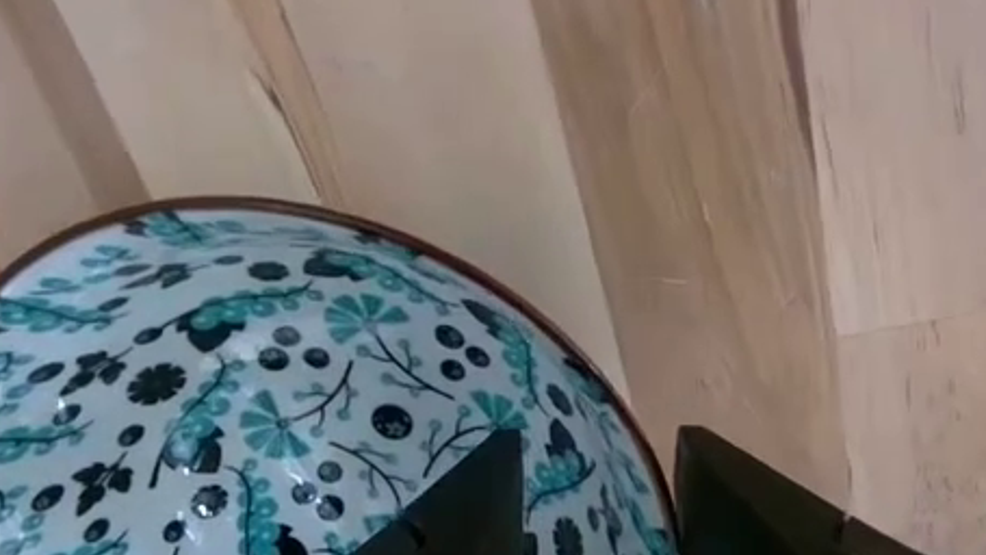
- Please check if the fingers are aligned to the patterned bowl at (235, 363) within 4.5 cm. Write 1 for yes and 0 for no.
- 0
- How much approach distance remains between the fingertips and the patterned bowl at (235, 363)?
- About 43 mm along the axis.
